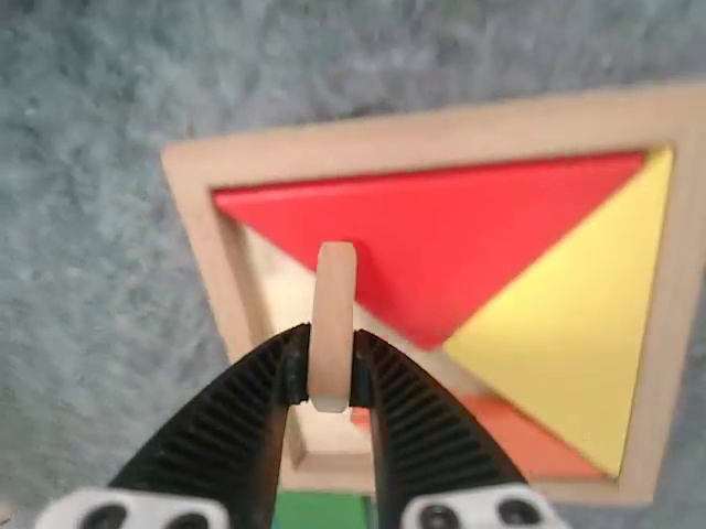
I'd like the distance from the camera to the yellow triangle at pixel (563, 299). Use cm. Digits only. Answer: 13.5
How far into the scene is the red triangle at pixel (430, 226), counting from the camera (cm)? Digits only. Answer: 12.9
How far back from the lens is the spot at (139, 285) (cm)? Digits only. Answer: 15.9
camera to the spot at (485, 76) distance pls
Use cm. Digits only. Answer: 11.5
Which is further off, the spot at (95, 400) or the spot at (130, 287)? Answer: spot at (95, 400)
